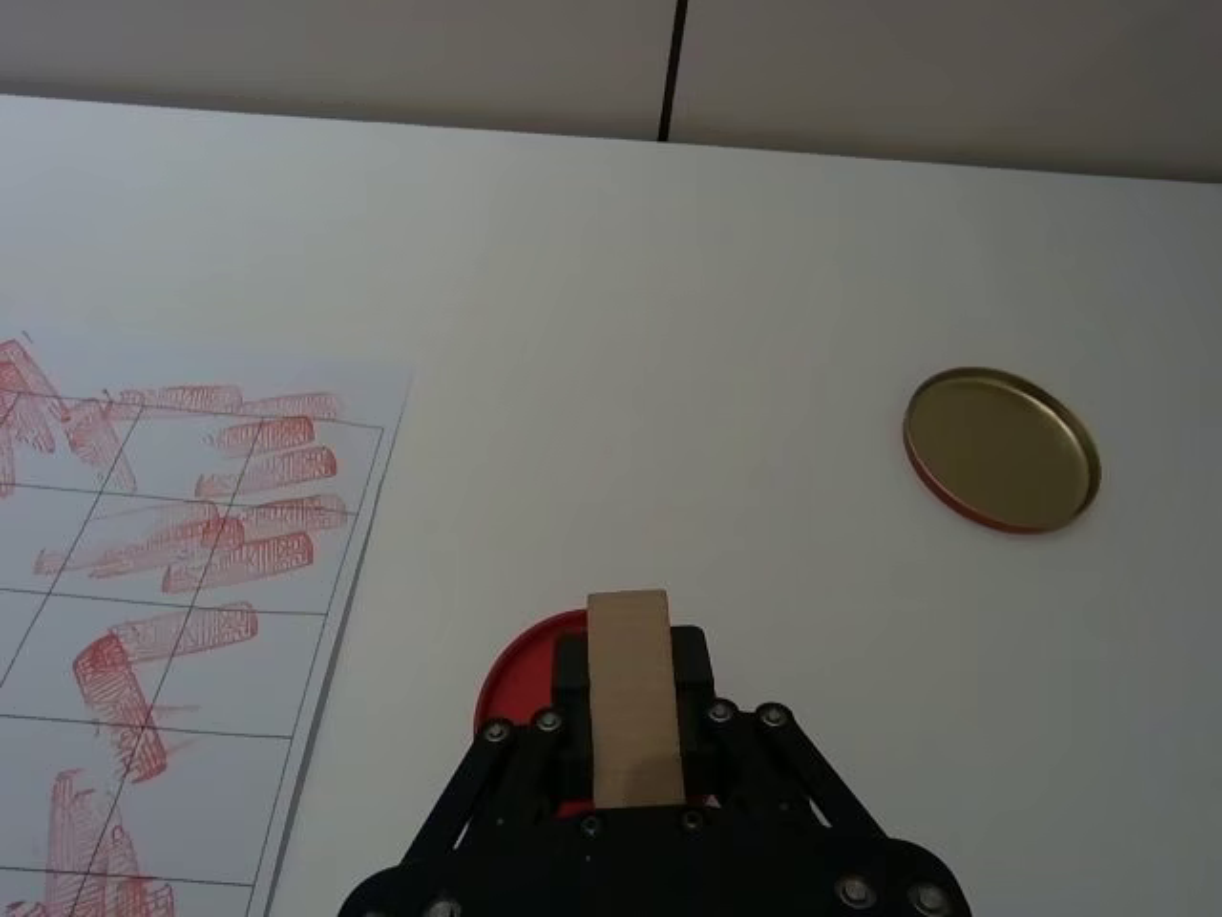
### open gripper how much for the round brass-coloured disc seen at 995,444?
Approx. 68 mm.

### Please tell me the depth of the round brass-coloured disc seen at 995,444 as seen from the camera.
Approx. 262 mm.

